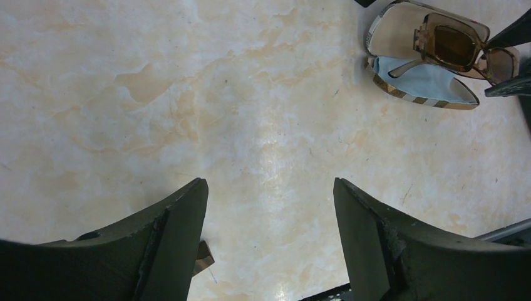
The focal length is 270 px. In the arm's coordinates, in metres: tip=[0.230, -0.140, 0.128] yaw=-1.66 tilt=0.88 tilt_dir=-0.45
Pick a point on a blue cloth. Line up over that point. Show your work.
Blue cloth: at (424, 81)
Where the gripper would land: (222, 163)
Gap right in the image: about 0.204 m
Gap up in the image: about 0.083 m
Image right, in the arm's axes = (cos(yaw), sin(yaw)) = (cos(-1.66), sin(-1.66)) = (-0.089, -0.996)
Image up, in the arm's axes = (-sin(yaw), cos(yaw)) = (0.996, -0.089)
Move = gap right * image right + gap up * image up = 0.204 * (-0.089, -0.996) + 0.083 * (0.996, -0.089) = (0.065, -0.211) m
Target = tip + move = (0.230, -0.140) + (0.065, -0.211) = (0.295, -0.351) m
Distance to move = sqrt(0.065^2 + (-0.211)^2) = 0.221 m
Already lined up (within 0.02 m)? 0.221 >= 0.02, so no
